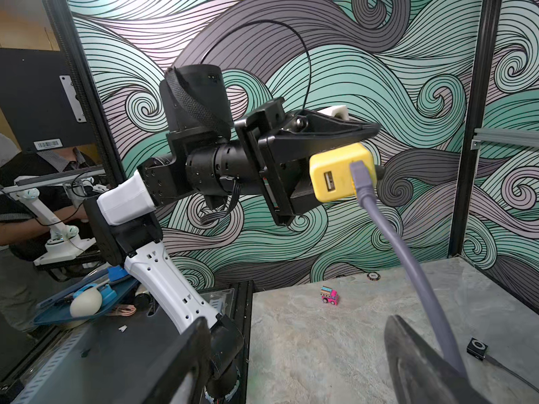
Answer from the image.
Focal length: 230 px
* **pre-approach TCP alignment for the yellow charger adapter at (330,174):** right 0.9 inches / up 1.4 inches
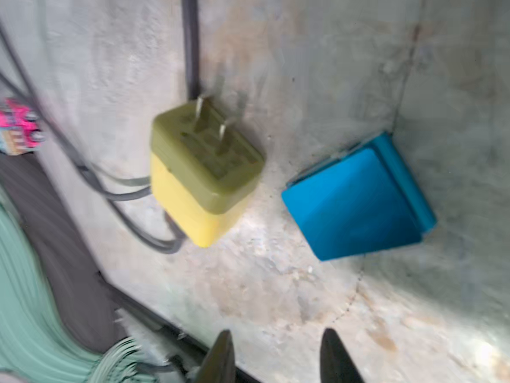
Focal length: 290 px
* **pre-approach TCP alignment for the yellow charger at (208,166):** left 0.9 inches / up 1.7 inches
